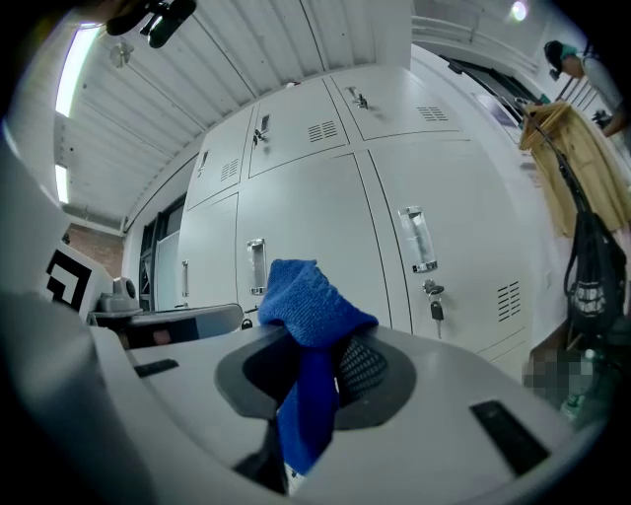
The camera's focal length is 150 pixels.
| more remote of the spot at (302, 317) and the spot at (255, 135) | the spot at (255, 135) |
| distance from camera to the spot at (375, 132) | 271 mm |
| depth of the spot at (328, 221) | 264 mm |
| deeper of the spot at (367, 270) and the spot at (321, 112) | the spot at (321, 112) |
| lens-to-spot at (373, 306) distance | 219 mm |
